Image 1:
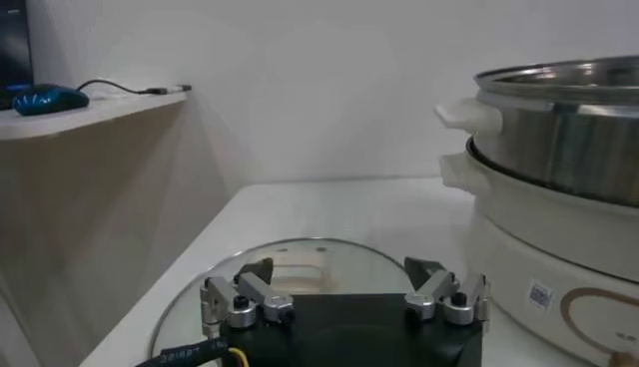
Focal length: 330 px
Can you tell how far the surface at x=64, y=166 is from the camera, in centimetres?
The depth of the surface at x=64, y=166 is 75.7 cm.
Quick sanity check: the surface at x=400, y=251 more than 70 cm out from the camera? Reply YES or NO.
NO
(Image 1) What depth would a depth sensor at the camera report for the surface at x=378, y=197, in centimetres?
In camera coordinates, the surface at x=378, y=197 has a depth of 60.2 cm.
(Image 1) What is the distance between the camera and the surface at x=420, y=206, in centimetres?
The camera is separated from the surface at x=420, y=206 by 55.3 cm.
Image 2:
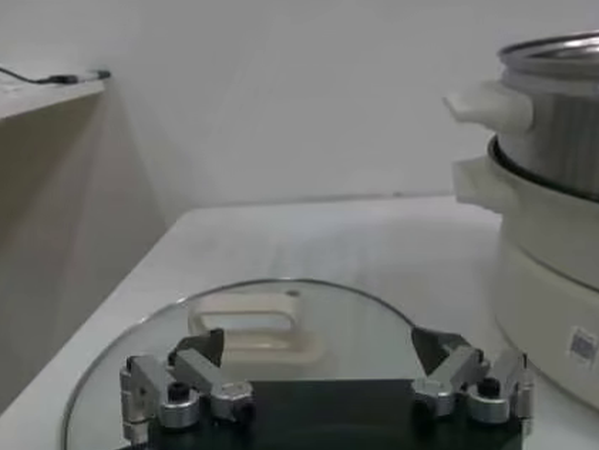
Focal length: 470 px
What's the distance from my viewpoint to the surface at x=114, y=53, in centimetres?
Relative to the camera, the surface at x=114, y=53 sits at a depth of 67.4 cm.
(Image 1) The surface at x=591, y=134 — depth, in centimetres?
The distance from the camera to the surface at x=591, y=134 is 20.8 cm.
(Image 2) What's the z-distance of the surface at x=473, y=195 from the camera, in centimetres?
Relative to the camera, the surface at x=473, y=195 sits at a depth of 33.6 cm.
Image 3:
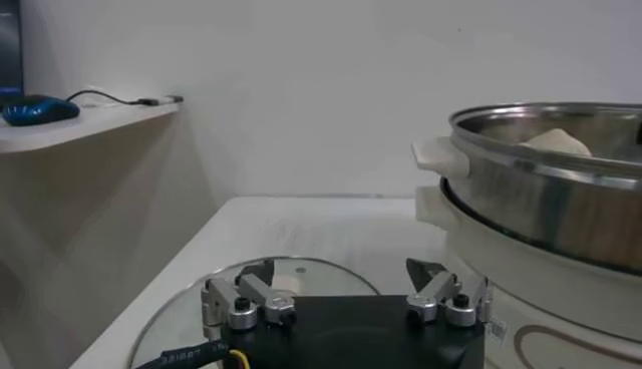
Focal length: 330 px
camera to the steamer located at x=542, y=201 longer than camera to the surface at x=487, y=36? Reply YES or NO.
NO
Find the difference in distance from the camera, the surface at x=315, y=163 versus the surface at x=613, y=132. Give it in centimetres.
The distance from the camera to the surface at x=315, y=163 exceeds that to the surface at x=613, y=132 by 30.3 cm.
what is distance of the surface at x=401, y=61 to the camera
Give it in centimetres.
The range from the camera to the surface at x=401, y=61 is 61.3 cm.
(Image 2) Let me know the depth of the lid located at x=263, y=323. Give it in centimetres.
The distance from the camera to the lid located at x=263, y=323 is 36.3 cm.
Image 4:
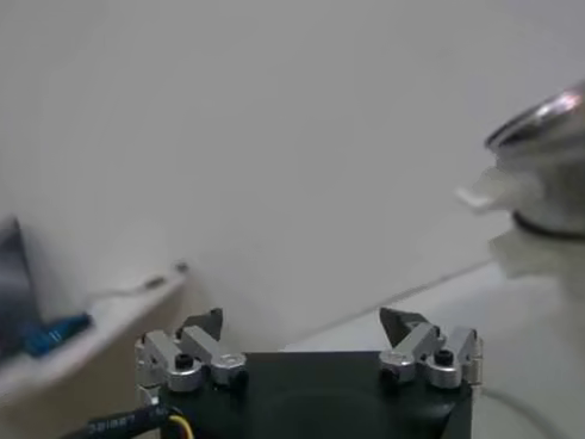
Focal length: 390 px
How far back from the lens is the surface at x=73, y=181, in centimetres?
Measured from the camera, the surface at x=73, y=181 is 74.7 cm away.
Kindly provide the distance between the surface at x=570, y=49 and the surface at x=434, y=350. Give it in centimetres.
The straight-line distance between the surface at x=570, y=49 and the surface at x=434, y=350 is 59.8 cm.
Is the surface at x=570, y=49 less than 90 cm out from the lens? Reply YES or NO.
YES
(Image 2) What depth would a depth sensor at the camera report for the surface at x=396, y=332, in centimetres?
The photo places the surface at x=396, y=332 at a depth of 39.8 cm.
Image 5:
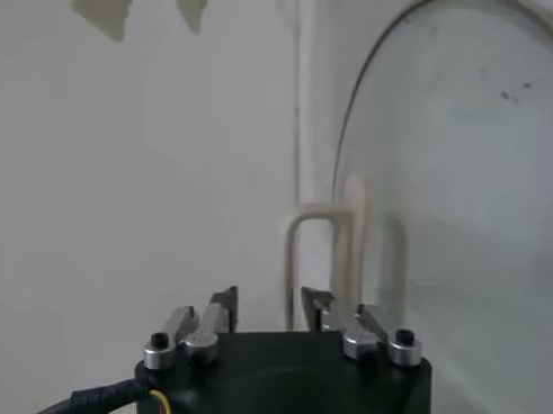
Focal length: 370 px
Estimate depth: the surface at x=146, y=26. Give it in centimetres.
The surface at x=146, y=26 lies at roughly 54.7 cm from the camera.
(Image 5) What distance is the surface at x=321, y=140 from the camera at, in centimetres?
The surface at x=321, y=140 sits 41.9 cm from the camera.
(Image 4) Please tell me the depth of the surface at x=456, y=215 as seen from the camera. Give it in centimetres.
Along the camera's viewing axis, the surface at x=456, y=215 is 63.9 cm out.
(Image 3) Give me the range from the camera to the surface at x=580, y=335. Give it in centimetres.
Along the camera's viewing axis, the surface at x=580, y=335 is 24.3 cm out.
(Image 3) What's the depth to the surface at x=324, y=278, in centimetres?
Along the camera's viewing axis, the surface at x=324, y=278 is 44.8 cm out.
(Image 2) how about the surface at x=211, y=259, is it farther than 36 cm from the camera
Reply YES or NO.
YES
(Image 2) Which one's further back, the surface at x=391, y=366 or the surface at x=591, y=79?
Ranking the surface at x=391, y=366 and the surface at x=591, y=79 by depth, the farther comes out as the surface at x=391, y=366.
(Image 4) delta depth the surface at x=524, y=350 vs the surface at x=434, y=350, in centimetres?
Seen from the camera, the surface at x=524, y=350 lies further off than the surface at x=434, y=350 by about 23.4 cm.
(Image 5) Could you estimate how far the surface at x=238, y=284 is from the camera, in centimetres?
Measured from the camera, the surface at x=238, y=284 is 60.6 cm away.
